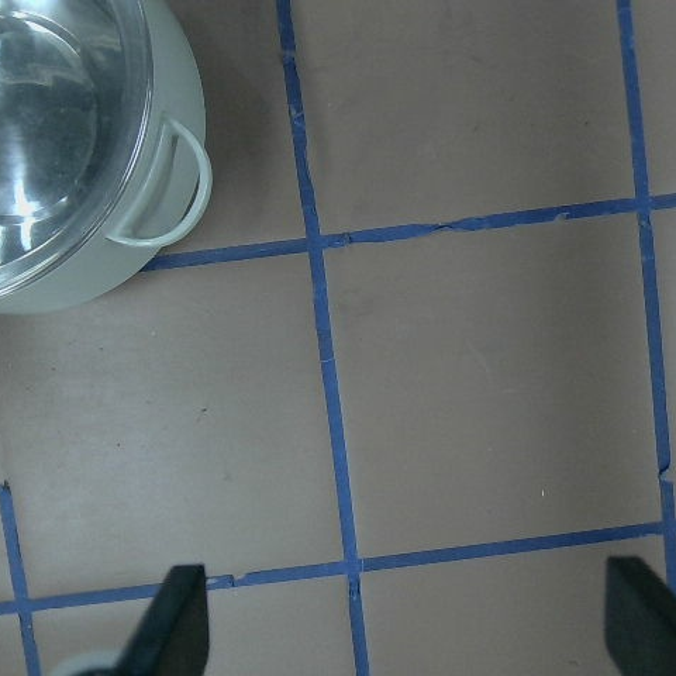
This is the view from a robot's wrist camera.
Question: Turned upside down, would this picture show the lid @ (27, 92) on the gripper's right?
Answer: Yes.

Question: Suppose someone at the camera is told the pot handle @ (173, 133) is leftward of the lid @ (27, 92). Were they told the truth?
Answer: No.

Question: To shove the pot handle @ (173, 133) toward the middle of the image, which side of it do you press on, left or right?
Answer: Left.

